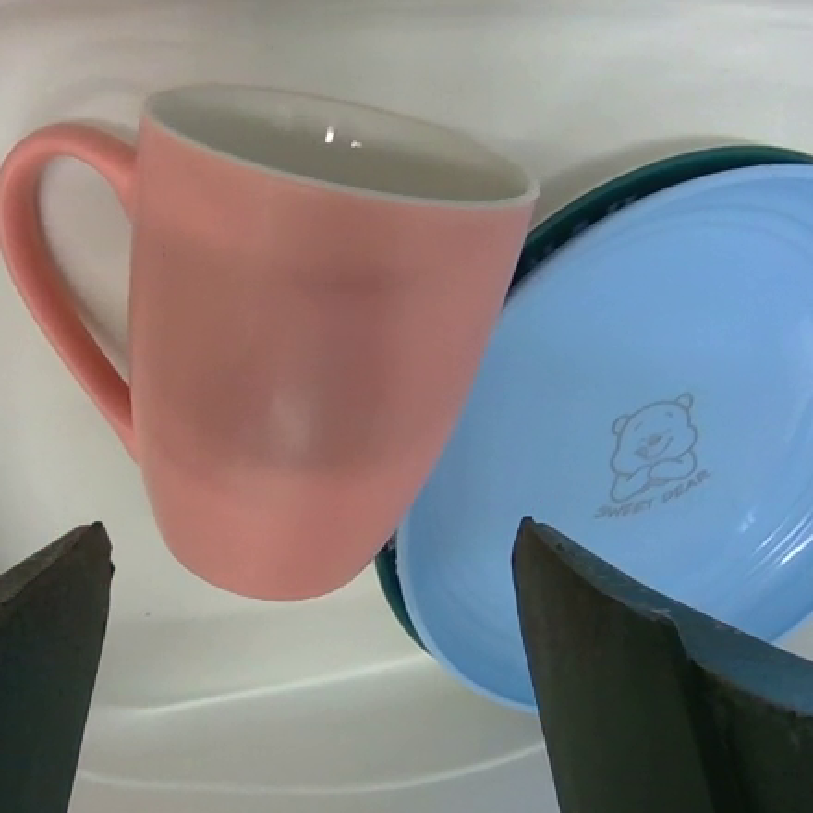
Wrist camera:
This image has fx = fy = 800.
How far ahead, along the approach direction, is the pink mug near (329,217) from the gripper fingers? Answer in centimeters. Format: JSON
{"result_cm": 3.6}

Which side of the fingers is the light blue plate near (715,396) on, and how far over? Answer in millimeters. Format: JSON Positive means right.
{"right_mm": 138}

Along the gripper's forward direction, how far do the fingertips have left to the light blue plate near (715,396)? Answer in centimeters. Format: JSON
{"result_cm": 10.6}

